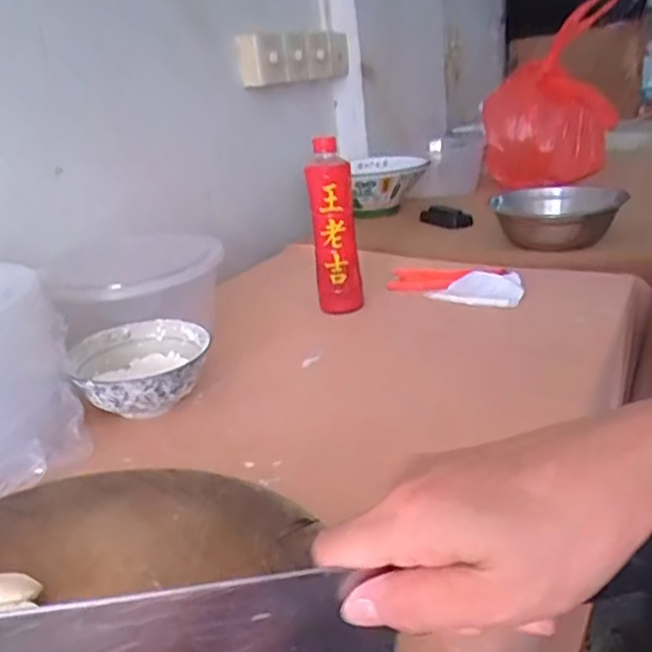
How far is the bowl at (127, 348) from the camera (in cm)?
67.8
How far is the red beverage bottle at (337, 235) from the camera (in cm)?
85.3
